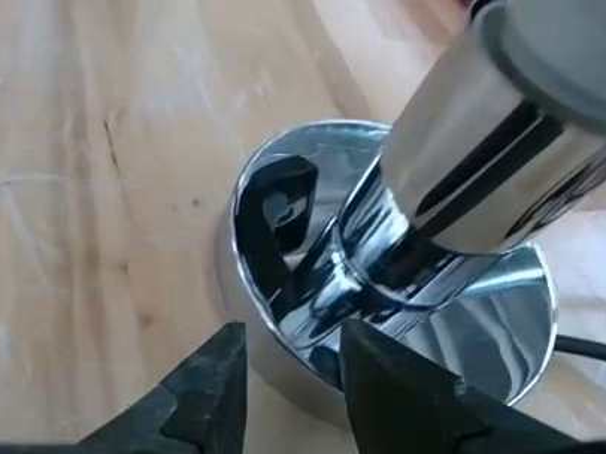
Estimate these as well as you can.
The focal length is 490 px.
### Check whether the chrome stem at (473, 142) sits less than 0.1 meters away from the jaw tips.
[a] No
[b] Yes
[b]

